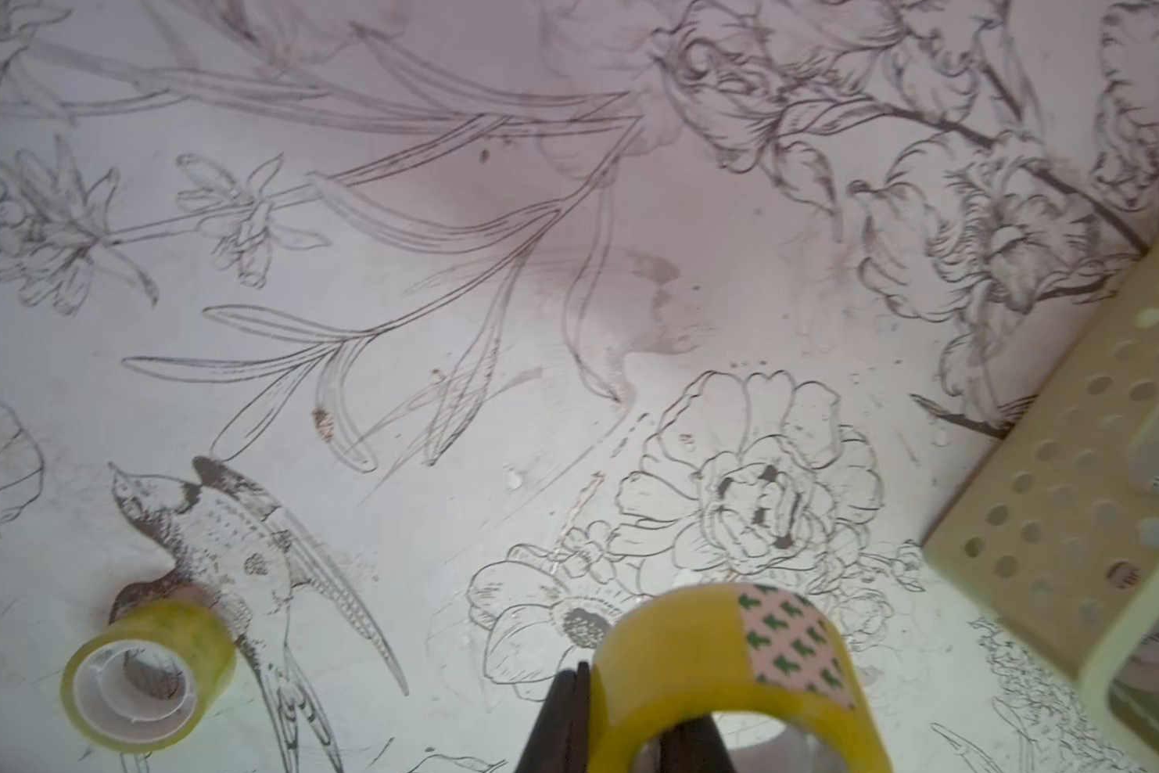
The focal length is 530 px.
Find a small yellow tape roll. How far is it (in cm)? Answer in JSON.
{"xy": [145, 678], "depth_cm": 18.7}
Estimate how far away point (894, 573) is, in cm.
22.7
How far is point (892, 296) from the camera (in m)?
0.205
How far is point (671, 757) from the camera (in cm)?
6.9
